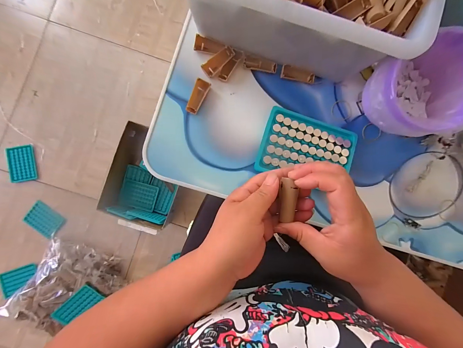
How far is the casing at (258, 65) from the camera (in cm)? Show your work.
Edges: (243, 61), (276, 68)
Physical size ≈ 5.0 cm
Size in pixels = √((276 - 243)² + (68 - 61)²) = 34 px
Focal length ≈ 210 px
Distance from the camera = focal length · physical size / size in pixels = 210 · 5.0 / 34 = 30.9 cm
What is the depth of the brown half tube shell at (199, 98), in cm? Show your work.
Edges: (204, 80), (188, 112)
Physical size ≈ 5.3 cm
Size in pixels = √((204 - 188)² + (112 - 80)²) = 36 px
Distance from the camera = focal length · physical size / size in pixels = 210 · 5.3 / 36 = 30.9 cm
